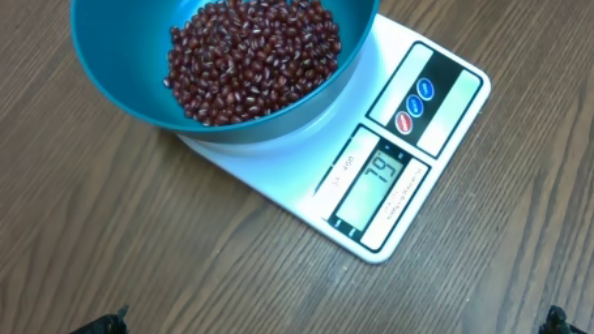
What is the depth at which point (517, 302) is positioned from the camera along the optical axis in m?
0.249

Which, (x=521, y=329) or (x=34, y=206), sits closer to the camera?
(x=521, y=329)

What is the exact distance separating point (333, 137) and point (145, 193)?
0.144m

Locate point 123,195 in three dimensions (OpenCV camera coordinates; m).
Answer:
(-0.125, 0.021, 0.321)

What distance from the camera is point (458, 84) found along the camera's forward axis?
0.282m

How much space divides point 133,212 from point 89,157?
0.196 ft

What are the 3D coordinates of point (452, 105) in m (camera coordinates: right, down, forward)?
(0.105, -0.042, 0.279)

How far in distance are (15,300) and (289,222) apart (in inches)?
7.89

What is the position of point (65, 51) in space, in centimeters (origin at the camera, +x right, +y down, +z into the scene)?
(-18.8, -9.4, 37.2)

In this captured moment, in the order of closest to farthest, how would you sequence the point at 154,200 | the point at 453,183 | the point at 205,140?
the point at 205,140, the point at 453,183, the point at 154,200

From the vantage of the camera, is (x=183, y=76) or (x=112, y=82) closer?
(x=112, y=82)

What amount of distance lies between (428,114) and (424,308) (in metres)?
0.127

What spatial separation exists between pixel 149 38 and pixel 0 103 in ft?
0.536

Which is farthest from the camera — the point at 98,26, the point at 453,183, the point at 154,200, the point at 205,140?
the point at 154,200

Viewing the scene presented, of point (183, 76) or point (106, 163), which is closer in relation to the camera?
point (183, 76)

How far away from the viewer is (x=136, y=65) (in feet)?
0.904

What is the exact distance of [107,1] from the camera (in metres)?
0.265

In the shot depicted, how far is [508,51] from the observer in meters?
0.302

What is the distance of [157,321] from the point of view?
28.7 centimetres

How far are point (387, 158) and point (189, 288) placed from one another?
158mm

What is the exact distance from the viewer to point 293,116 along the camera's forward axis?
0.710 feet

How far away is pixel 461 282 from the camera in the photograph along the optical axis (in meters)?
0.259

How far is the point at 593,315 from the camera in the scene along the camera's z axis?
0.239 metres
